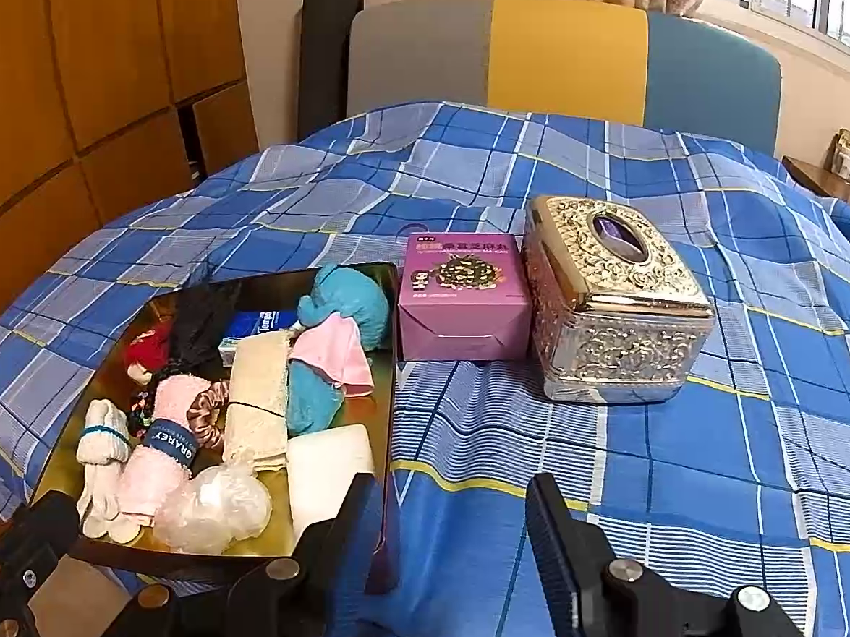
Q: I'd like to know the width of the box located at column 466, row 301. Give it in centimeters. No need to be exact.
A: roughly 10 cm
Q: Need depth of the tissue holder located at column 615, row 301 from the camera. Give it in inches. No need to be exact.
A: roughly 11 in
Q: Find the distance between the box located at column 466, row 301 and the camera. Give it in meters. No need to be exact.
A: roughly 0.33 m
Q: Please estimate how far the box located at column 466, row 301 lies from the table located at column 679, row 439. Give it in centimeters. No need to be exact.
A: roughly 20 cm
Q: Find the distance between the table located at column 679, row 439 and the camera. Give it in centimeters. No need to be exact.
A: roughly 31 cm
